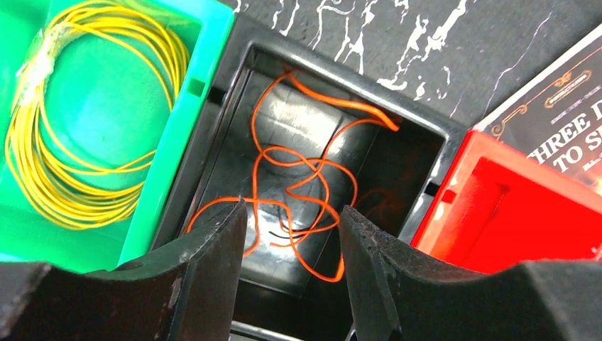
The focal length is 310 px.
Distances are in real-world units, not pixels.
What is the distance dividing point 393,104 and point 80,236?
21.1 centimetres

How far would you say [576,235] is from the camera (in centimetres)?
18.7

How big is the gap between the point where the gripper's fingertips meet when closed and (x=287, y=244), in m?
0.088

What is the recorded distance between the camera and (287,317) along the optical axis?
21.5cm

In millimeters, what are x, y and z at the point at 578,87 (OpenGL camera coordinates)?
(213, 65, -228)

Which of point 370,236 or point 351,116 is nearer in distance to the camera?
point 370,236

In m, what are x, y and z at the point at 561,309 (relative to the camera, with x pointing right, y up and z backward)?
(0.027, -0.014, -0.031)

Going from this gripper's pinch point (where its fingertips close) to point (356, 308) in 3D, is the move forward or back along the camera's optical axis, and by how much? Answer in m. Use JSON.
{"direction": "back", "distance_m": 0.041}

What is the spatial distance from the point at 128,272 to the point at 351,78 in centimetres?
11.3

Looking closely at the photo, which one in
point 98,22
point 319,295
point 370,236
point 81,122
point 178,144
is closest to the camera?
point 370,236

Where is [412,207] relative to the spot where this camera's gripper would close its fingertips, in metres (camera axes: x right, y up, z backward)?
(0.061, 0.001, -0.004)

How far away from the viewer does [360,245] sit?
0.098 metres

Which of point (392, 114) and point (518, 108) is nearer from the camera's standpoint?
point (392, 114)

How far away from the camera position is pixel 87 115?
192 mm

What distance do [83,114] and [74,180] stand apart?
0.044 m

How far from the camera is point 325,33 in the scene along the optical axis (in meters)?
0.206

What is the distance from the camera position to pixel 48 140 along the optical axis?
0.191 meters

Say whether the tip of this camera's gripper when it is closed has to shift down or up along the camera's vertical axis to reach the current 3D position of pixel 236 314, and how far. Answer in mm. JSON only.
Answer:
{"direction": "down", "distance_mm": 73}

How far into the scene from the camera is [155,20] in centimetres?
16.9

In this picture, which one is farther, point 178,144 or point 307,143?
point 307,143

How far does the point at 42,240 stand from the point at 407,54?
0.268m

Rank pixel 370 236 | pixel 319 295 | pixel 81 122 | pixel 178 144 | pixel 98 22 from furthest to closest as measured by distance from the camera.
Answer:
1. pixel 319 295
2. pixel 81 122
3. pixel 98 22
4. pixel 178 144
5. pixel 370 236

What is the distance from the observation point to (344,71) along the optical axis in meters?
0.135

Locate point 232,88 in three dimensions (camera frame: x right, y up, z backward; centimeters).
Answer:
(-2.6, 3.6, -12.8)

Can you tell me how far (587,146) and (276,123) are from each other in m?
0.245

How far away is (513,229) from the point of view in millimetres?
227

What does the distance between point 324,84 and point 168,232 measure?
98 millimetres
